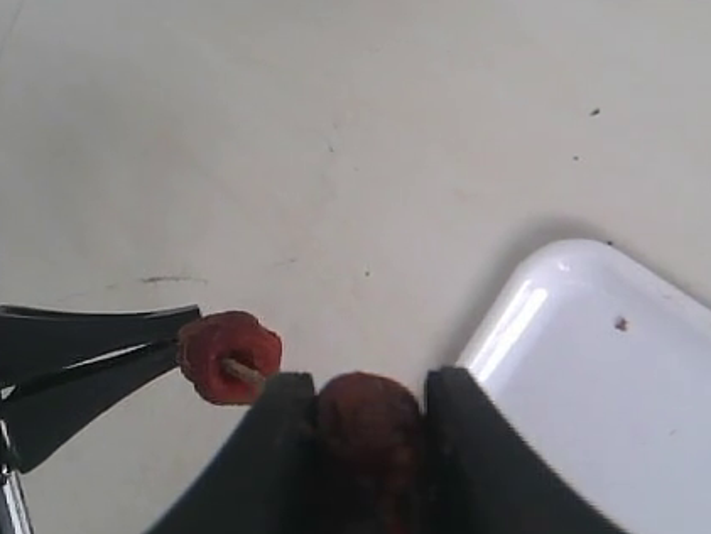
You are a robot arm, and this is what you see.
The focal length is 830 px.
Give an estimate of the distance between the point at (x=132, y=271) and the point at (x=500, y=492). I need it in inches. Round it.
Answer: 18 inches
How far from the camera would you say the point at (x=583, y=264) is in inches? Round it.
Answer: 12 inches
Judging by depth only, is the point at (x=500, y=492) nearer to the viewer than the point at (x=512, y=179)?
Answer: Yes
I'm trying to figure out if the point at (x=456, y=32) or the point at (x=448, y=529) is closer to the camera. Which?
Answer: The point at (x=448, y=529)
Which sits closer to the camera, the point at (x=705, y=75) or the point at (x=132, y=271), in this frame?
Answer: The point at (x=705, y=75)
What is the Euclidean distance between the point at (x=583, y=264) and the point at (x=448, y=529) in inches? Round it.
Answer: 9 inches
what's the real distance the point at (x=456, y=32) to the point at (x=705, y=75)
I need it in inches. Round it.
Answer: 5 inches
